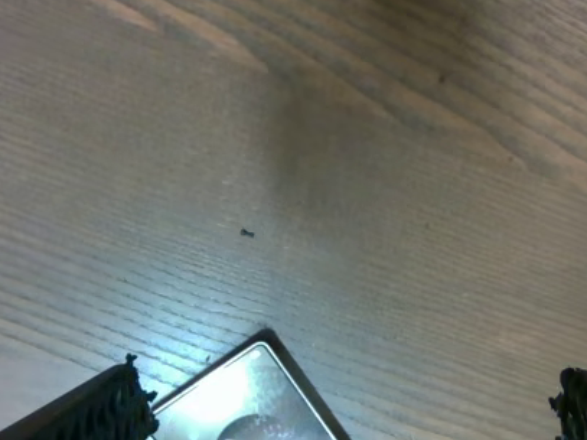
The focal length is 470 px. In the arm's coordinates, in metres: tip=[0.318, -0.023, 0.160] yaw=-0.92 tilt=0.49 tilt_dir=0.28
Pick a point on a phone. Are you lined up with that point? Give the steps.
Phone: pixel (250, 436)
Going straight down, the gripper lands at: (303, 289)
Error right in the image ~ -0.029 m
Error up in the image ~ -0.082 m
Image right, in the arm's axes = (cos(yaw), sin(yaw)) = (cos(-0.92), sin(-0.92)) = (0.606, -0.796)
Image up, in the arm's axes = (-sin(yaw), cos(yaw)) = (0.796, 0.606)
Move = error right * image right + error up * image up = -0.029 * (0.606, -0.796) + (-0.082) * (0.796, 0.606) = (-0.083, -0.027) m
New position = tip + move = (0.318, -0.023) + (-0.083, -0.027) = (0.235, -0.050) m
Distance to move = sqrt((-0.083)**2 + (-0.027)**2) = 0.087 m
Lined up (within 0.02 m)? 0.087 >= 0.02, so no
